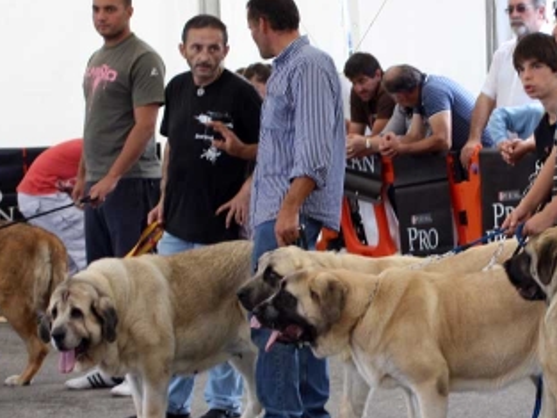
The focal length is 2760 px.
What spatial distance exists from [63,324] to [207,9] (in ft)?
45.6

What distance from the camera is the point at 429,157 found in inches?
752

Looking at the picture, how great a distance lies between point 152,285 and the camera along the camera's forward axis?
13.5 m

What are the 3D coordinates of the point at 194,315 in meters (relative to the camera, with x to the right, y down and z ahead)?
(-0.41, 0.52, 13.50)

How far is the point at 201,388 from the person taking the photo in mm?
17343

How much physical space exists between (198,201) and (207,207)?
0.17ft

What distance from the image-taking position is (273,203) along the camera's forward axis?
41.4ft

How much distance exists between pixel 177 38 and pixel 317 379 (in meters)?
13.3

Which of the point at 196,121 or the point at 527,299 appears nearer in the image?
the point at 527,299

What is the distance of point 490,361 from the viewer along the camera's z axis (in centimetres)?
1144

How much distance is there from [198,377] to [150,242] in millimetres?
3212

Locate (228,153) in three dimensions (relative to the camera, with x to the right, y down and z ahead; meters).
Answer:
(-0.25, -0.27, 13.68)

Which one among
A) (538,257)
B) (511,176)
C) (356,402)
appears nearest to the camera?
(538,257)

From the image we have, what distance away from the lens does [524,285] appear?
10654mm

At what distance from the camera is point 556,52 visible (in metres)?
12.2

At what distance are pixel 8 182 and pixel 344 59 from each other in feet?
10.8

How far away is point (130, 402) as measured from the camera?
16140 mm

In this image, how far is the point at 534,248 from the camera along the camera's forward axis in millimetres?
10546

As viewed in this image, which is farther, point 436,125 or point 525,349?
point 436,125

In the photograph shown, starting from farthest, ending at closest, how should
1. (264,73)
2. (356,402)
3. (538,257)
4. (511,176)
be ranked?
1. (264,73)
2. (511,176)
3. (356,402)
4. (538,257)

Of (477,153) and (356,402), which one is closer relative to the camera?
(356,402)

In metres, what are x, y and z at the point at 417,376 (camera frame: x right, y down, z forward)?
(0.56, 0.67, 11.12)

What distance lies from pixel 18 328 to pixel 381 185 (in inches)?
141
